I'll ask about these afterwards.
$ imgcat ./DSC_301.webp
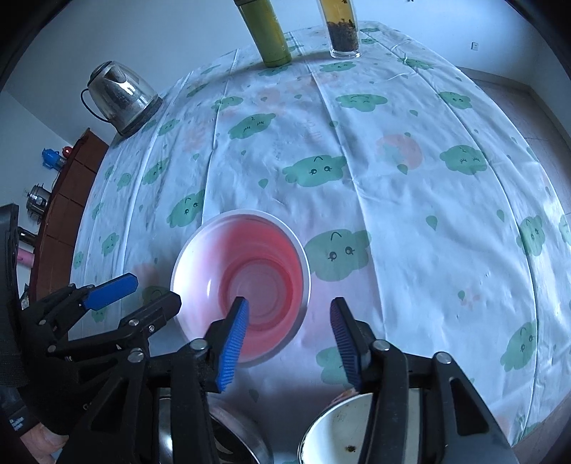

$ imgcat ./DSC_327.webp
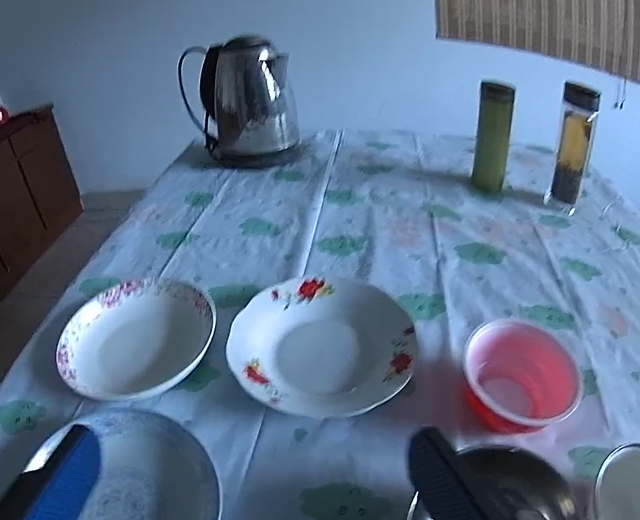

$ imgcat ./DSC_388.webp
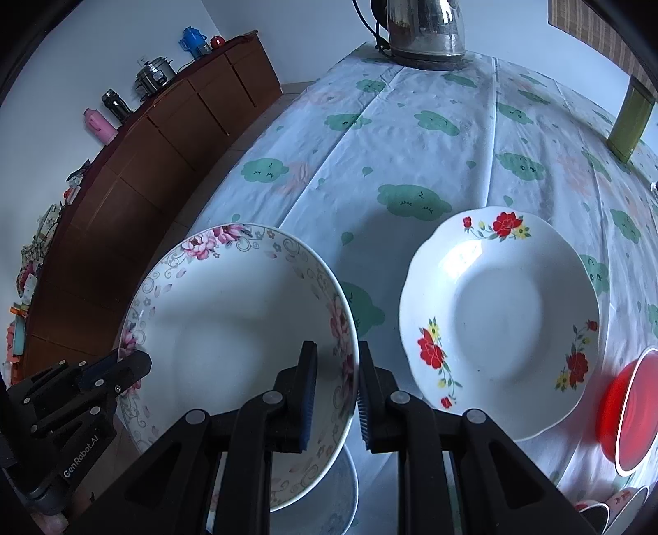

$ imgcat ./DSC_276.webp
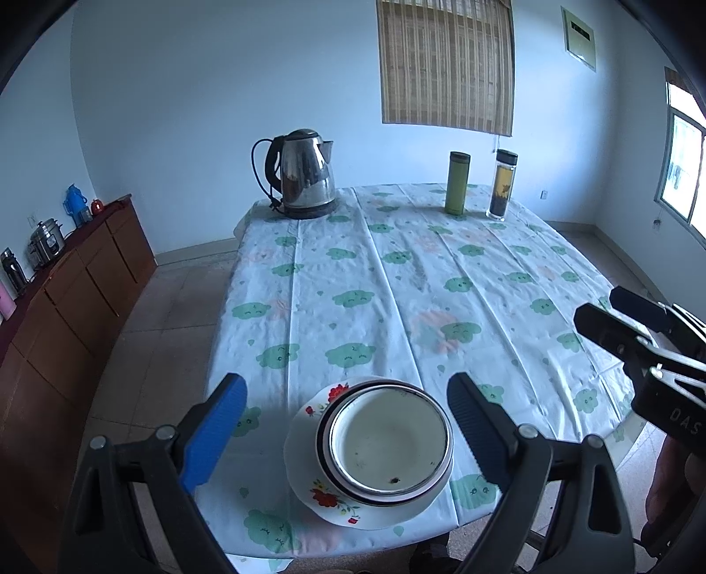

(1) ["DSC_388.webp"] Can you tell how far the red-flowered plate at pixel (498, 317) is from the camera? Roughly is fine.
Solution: 0.17 meters
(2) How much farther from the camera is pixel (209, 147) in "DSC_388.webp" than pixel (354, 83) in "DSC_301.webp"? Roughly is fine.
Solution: 1.31 meters
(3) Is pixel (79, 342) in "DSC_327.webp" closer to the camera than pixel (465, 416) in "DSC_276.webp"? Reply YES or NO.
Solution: NO
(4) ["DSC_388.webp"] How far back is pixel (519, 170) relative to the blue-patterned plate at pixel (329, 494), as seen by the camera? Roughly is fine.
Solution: 0.07 meters
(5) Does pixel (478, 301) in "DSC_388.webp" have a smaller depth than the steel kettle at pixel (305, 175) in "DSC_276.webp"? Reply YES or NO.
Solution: YES
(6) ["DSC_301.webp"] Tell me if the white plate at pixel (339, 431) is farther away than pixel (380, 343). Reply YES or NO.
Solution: YES
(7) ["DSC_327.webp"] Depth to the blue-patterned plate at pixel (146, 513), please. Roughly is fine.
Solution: 0.25 meters
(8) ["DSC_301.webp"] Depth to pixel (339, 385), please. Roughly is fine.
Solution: 0.15 meters
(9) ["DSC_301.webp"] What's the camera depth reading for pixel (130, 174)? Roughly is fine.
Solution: 0.35 meters
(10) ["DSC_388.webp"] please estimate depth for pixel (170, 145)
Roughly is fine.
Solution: 1.27 meters
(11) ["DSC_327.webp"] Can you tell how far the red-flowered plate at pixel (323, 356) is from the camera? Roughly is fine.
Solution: 0.39 meters
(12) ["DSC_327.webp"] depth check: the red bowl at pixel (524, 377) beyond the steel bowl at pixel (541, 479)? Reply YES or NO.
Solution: YES
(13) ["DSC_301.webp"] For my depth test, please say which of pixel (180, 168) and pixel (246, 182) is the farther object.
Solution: pixel (180, 168)
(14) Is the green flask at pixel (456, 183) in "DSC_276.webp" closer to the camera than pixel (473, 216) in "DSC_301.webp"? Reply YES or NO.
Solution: NO
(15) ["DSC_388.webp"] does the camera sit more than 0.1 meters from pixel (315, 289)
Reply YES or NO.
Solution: YES
